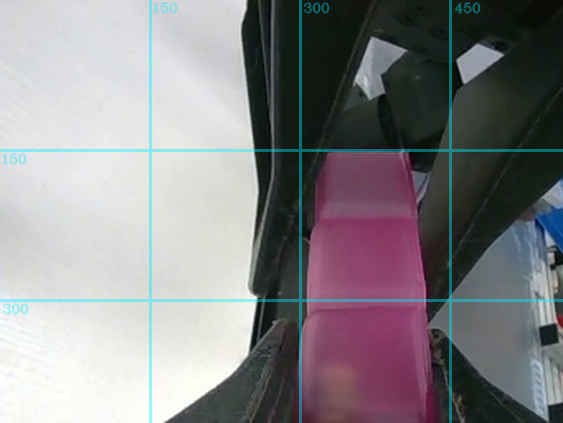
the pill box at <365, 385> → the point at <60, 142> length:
11.5 in
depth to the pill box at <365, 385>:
4.1 in
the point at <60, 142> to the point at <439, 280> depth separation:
8.0 in
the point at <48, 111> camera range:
14.2 in
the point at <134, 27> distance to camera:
17.1 in
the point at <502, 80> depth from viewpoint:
5.8 in
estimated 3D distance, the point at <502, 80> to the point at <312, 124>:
1.9 in
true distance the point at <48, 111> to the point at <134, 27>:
4.0 in
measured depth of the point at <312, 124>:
5.3 in
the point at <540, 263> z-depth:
37.5 in
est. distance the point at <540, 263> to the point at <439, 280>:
34.5 in
